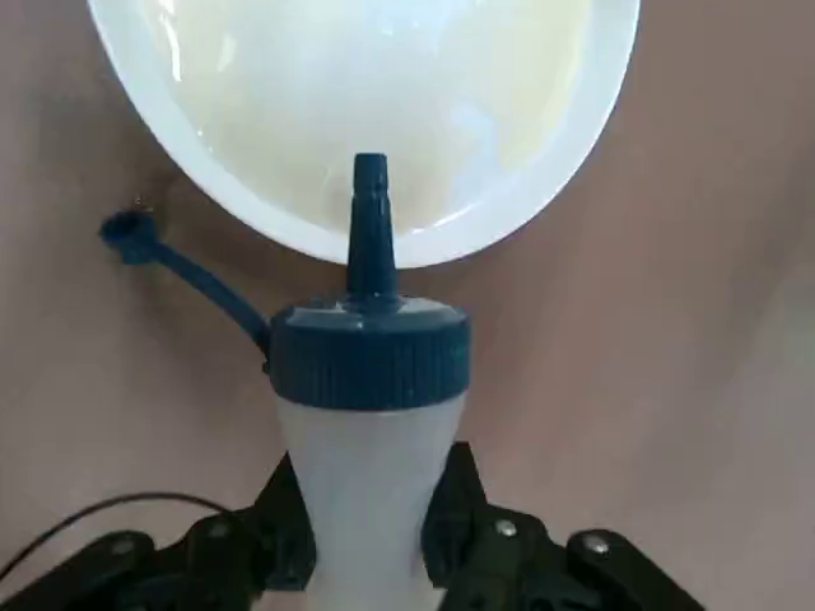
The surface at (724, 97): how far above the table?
approx. 0.000m
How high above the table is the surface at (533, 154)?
approx. 0.015m
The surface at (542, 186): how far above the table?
approx. 0.023m
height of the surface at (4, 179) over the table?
approx. 0.000m
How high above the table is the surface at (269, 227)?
approx. 0.025m
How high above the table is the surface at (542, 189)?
approx. 0.024m
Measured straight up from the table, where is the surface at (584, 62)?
approx. 0.017m
